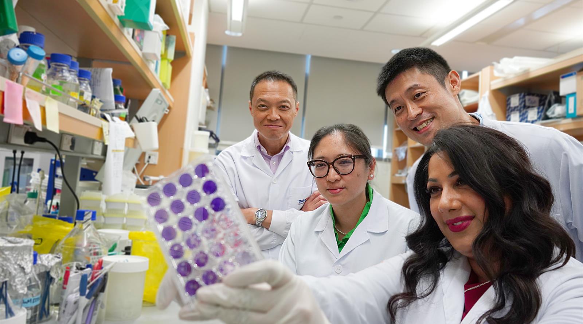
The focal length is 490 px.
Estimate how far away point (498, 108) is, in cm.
252.0
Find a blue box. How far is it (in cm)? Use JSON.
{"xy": [525, 107], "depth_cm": 230.4}
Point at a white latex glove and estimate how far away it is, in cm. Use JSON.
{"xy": [167, 291], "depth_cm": 62.4}
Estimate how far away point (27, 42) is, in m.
0.799
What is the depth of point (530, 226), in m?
0.744
